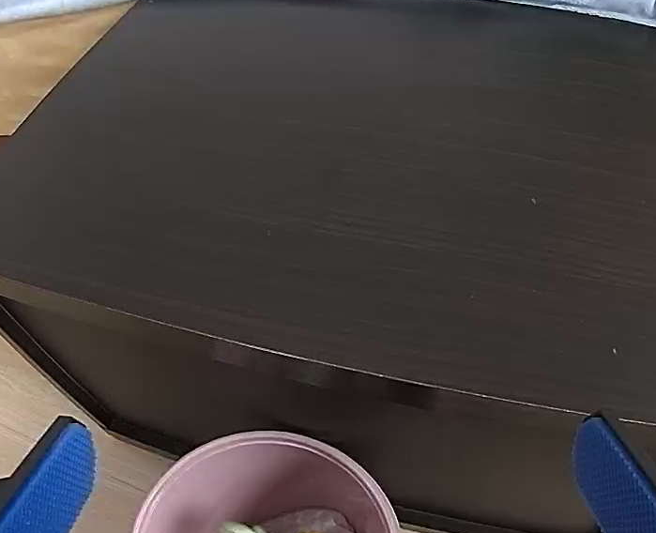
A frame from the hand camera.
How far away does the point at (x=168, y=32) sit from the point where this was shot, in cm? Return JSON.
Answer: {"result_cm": 52.1}
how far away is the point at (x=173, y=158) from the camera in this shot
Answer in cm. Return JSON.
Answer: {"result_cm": 39.8}
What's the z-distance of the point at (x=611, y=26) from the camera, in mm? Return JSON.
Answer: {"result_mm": 448}
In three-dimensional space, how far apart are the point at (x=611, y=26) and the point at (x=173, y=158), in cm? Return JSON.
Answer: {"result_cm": 39.7}
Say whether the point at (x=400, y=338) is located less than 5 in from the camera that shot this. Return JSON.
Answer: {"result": false}
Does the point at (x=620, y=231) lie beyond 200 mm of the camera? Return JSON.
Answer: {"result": true}
